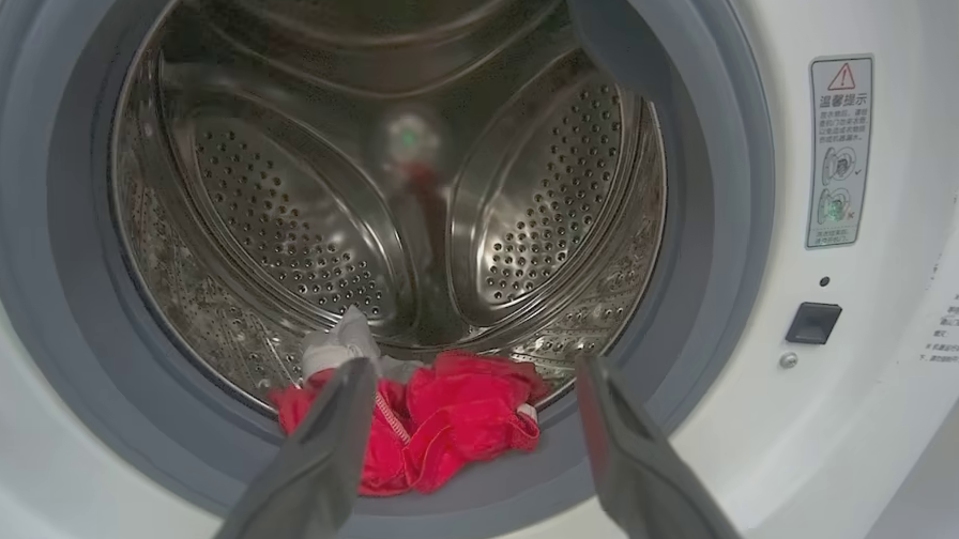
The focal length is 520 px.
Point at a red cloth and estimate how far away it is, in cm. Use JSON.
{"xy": [453, 418], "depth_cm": 30.2}
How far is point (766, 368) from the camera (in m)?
0.253
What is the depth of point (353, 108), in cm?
50.1
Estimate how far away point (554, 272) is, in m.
0.557
